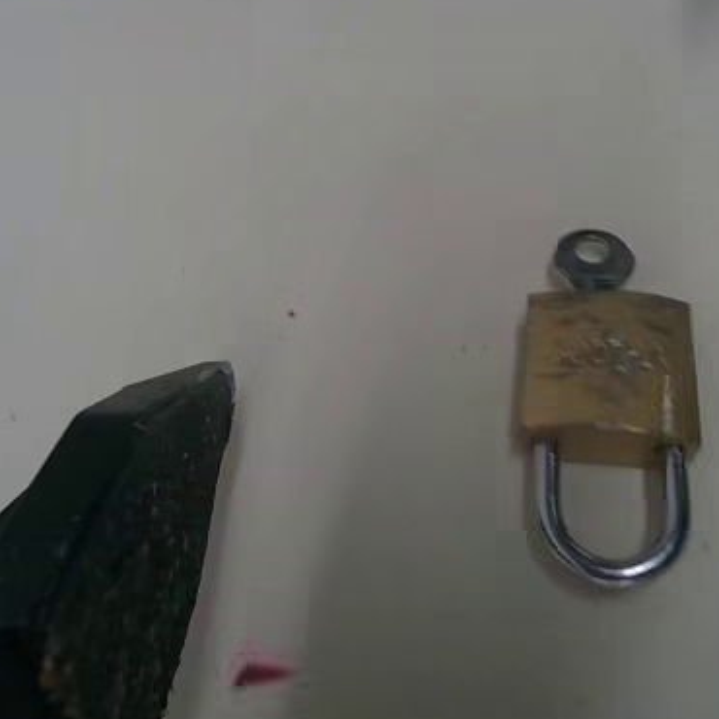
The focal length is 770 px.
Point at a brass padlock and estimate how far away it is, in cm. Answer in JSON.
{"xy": [609, 395], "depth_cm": 10.1}
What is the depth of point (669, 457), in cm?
10.1
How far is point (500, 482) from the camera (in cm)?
10.7
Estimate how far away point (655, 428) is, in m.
0.098
